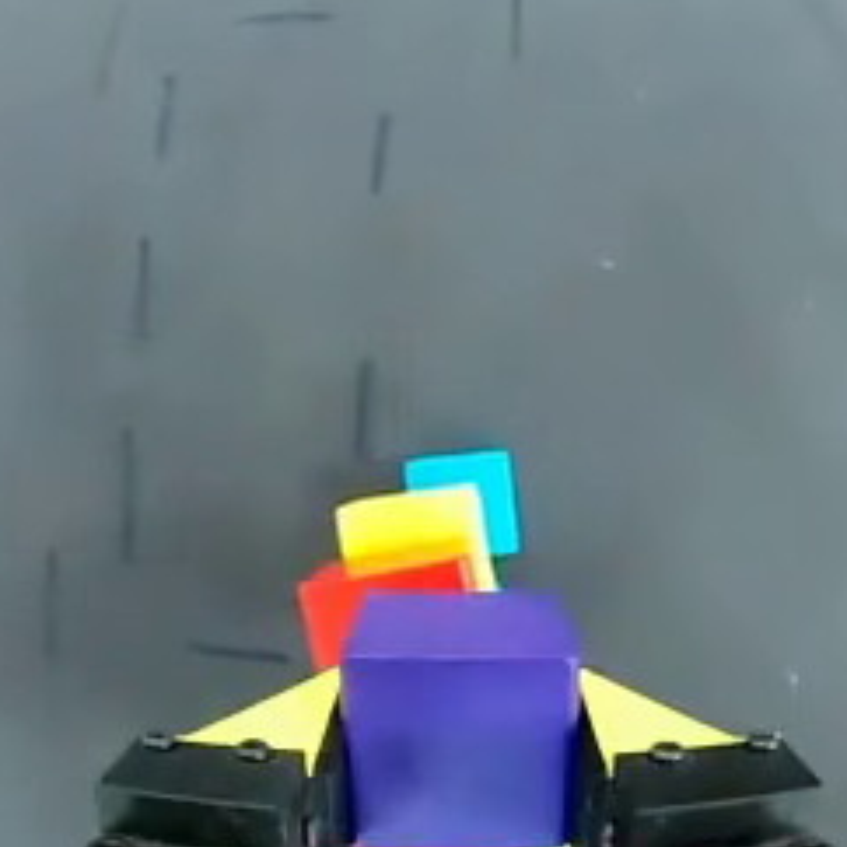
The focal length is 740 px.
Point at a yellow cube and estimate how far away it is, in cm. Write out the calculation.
Pixel: (418, 526)
Edge pixels: (341, 539), (488, 539)
Size in pixels = 488 - 341 = 147 px
Physical size ≈ 3.1 cm
Distance = focal length · physical size / size in pixels = 740 · 3.1 / 147 = 15.6 cm
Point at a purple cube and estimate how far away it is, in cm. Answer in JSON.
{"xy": [460, 691], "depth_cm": 9.5}
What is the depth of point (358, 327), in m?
0.244
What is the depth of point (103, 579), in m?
0.240
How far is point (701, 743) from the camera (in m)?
0.084
